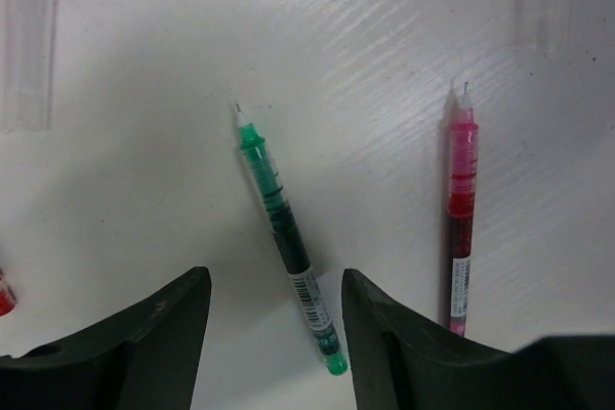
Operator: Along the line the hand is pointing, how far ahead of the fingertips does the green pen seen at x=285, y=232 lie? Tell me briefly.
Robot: 0.8 cm in the pointing direction.
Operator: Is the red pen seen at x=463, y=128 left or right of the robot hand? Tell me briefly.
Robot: Right, judging by the image.
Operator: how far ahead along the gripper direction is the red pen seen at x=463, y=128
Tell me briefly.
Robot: 3.1 cm ahead.
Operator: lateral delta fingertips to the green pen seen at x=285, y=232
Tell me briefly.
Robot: 0.4 cm right, roughly.
